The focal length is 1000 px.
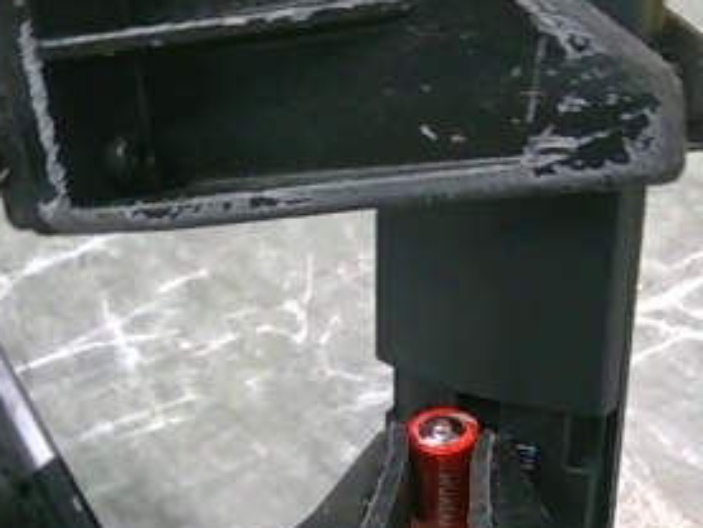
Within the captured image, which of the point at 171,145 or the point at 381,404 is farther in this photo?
the point at 381,404

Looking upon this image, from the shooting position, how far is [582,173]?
4.53 inches

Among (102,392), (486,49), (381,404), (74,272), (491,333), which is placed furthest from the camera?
(74,272)

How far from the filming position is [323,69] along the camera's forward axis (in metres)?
0.129

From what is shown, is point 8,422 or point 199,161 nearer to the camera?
point 199,161

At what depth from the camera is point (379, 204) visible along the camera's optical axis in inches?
4.97

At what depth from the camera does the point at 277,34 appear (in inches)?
5.12

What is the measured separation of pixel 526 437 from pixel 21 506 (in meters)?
0.345

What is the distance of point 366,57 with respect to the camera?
12.6cm

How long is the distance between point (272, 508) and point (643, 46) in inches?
13.38

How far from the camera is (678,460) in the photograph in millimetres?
374

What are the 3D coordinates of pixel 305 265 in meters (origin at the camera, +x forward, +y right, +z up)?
(0.481, -0.021, -0.001)

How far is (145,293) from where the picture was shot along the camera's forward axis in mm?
502

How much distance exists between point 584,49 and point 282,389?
35.0 cm

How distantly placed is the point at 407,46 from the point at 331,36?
0.011 m

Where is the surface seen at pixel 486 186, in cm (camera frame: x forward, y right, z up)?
(12.0, 1.6, 0.9)

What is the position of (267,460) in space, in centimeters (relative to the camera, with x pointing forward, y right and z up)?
(43.3, -3.5, -8.5)

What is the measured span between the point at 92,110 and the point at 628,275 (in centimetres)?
7.4

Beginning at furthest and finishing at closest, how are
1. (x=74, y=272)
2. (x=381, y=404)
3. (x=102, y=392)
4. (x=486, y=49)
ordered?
(x=74, y=272)
(x=102, y=392)
(x=381, y=404)
(x=486, y=49)

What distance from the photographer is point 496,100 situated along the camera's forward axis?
11.9 centimetres

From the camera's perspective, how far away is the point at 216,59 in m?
0.137

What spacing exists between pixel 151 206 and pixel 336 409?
31.0cm
